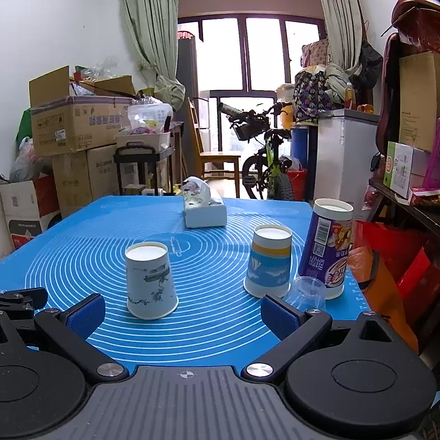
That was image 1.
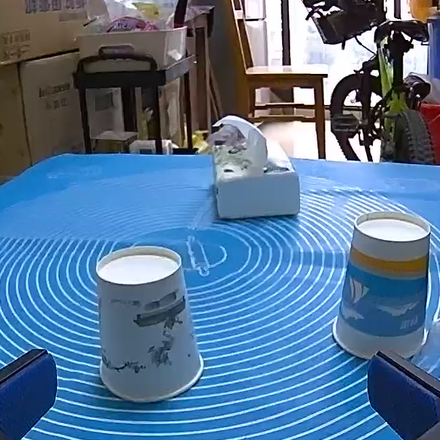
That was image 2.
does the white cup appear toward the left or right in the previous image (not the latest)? left
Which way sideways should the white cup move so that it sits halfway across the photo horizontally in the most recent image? right
